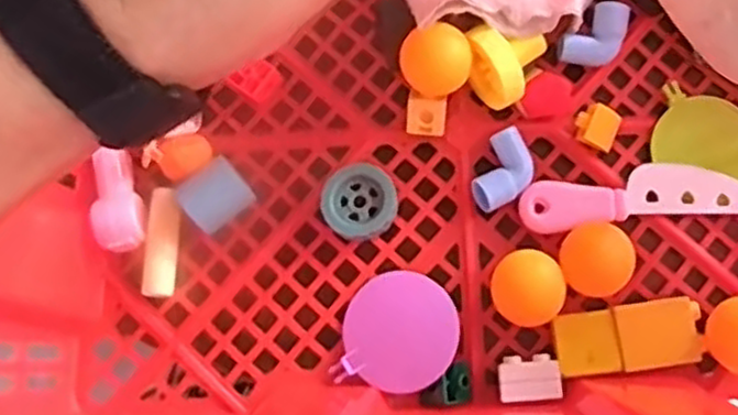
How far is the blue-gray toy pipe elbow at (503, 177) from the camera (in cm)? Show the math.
Edge pixels: (471, 191), (532, 156)
Physical size ≈ 3.7 cm
Size in the image = √((532 - 471)² + (191 - 156)²) = 70 px
Focal length ≈ 780 px
Distance from the camera = focal length × physical size / size in the image = 780 × 3.7 / 70 = 41.2 cm
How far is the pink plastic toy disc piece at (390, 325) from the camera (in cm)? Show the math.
Edge pixels: (341, 332), (460, 332)
Physical size ≈ 5.9 cm
Size in the image = 460 - 341 = 119 px
Distance from the camera = focal length × physical size / size in the image = 780 × 5.9 / 119 = 38.7 cm
